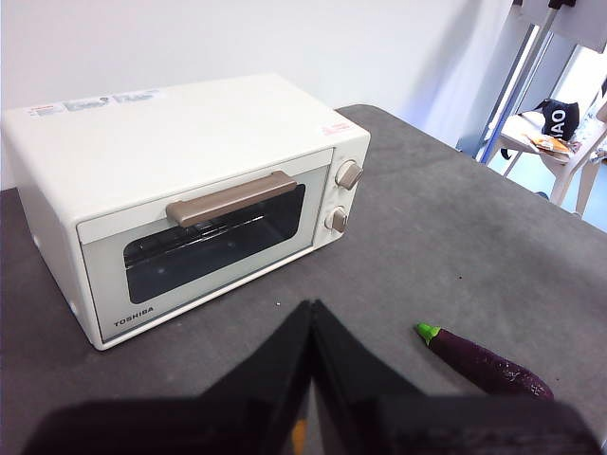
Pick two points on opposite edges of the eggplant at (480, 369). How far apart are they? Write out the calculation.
Actual span: about 4.3 cm
Edge pixels: (474, 382), (490, 350)
Apparent span = sqrt((490 - 474)^2 + (382 - 350)^2) = 36 px
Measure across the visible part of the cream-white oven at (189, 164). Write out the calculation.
Actual span: about 26.4 cm
Edge pixels: (154, 89), (246, 282)
Apparent span = sqrt((246 - 154)^2 + (282 - 89)^2) = 214 px
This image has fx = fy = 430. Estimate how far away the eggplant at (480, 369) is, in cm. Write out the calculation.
Depth = focal length * actual span / apparent span = 430 * 4.3 / 36 = 51.4 cm
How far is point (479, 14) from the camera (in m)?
1.303
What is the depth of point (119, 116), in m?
0.475
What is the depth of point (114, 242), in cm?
37.8
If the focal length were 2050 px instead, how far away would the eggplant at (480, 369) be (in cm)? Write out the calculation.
Depth = focal length * actual span / apparent span = 2050 * 4.3 / 36 = 244.9 cm
